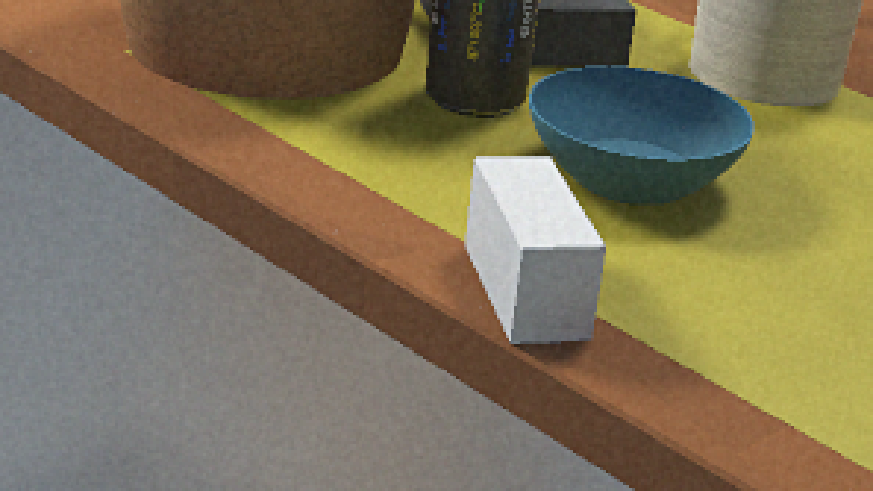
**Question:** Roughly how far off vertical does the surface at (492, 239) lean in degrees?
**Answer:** 0°

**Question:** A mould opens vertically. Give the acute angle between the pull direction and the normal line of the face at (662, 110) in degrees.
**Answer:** 55°

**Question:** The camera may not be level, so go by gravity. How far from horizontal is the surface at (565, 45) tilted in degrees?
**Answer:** 90°

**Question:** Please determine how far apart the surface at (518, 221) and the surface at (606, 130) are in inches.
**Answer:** 7 inches

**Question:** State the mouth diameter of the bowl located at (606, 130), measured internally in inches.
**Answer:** 4 inches

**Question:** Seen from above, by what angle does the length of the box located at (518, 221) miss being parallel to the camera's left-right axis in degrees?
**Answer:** 78°

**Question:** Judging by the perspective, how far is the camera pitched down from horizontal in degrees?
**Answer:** 29°

